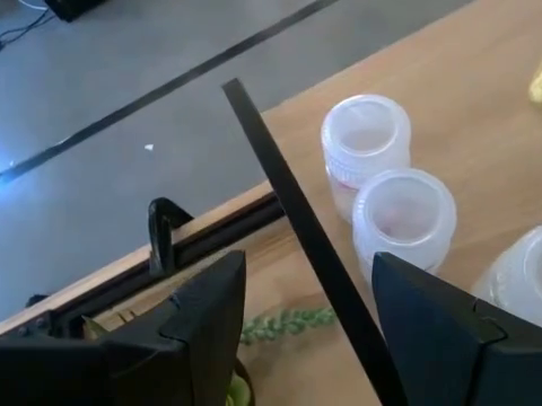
The scene depth at the spot at 160,26 is 75.4 inches.
Measured from the camera, the spot at 369,244 is 4.7 inches away.
Measured in 3D, the distance from the spot at 47,369 to the spot at 369,244 is 4.0 inches.
Relative to the camera, the spot at 309,270 sits at a depth of 12.7 inches.
The spot at 527,46 sits 7.5 inches from the camera.
